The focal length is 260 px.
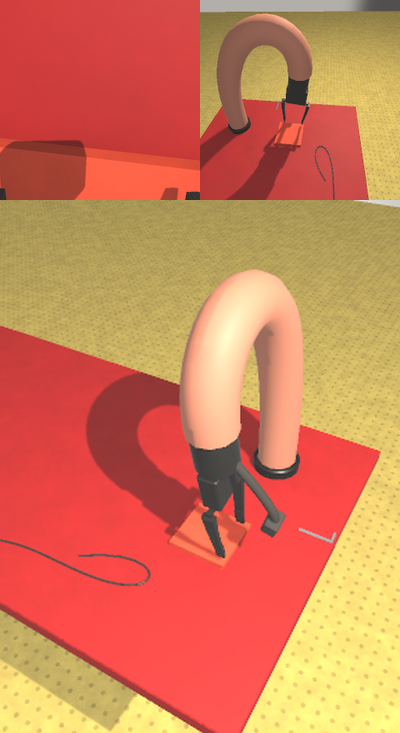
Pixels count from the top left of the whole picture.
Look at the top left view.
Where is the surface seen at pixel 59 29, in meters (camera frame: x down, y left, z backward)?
(-0.029, 0.017, -0.108)

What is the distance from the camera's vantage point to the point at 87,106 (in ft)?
0.380

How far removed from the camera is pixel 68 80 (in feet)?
0.373

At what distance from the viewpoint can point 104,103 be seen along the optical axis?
0.114m

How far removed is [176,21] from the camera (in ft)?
0.329

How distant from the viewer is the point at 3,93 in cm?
12.0

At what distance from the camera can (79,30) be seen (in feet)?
0.350

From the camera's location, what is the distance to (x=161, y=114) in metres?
0.112

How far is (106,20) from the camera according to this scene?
10.4cm

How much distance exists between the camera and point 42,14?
4.21 inches
